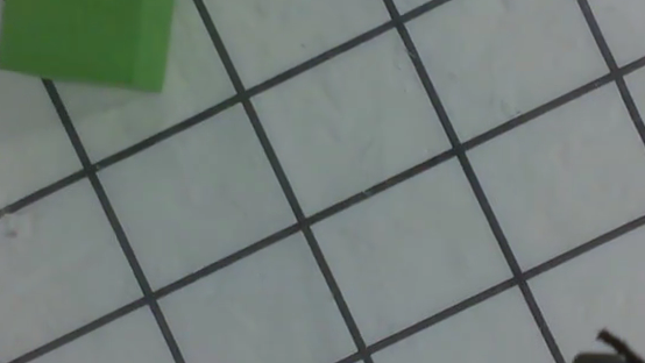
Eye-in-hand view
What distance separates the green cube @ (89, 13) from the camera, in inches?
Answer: approximately 10.3 inches
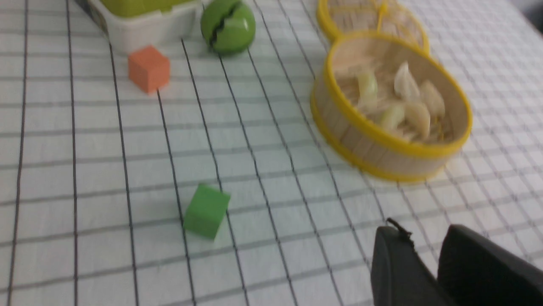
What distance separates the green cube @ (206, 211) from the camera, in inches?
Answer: approximately 15.2 inches
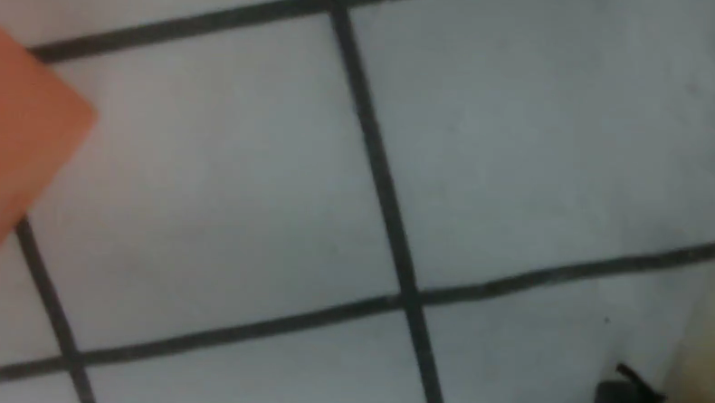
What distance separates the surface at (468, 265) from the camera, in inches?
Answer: approximately 4.3 inches
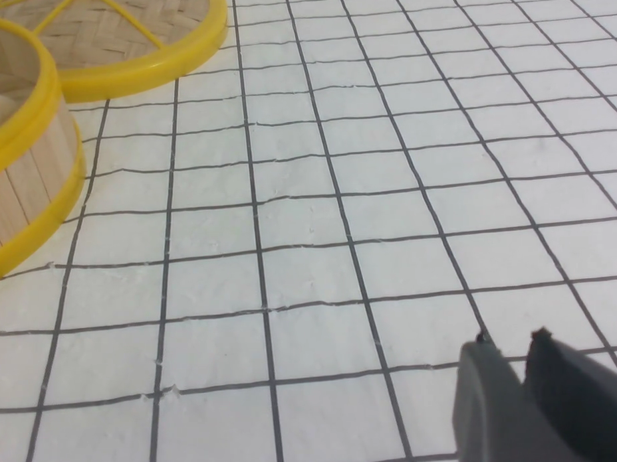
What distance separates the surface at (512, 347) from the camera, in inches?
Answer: approximately 10.3 inches
